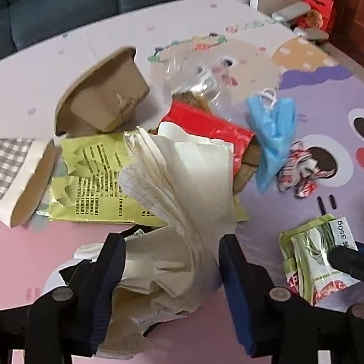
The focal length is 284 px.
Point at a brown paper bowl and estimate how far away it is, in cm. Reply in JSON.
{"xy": [103, 96], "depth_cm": 22.6}
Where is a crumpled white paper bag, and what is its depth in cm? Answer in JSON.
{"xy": [181, 206], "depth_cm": 12.6}
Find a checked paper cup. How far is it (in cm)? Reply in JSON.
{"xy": [7, 174], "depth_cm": 22.1}
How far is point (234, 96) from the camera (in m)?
0.326
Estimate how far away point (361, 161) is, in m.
0.267
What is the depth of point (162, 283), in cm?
11.9
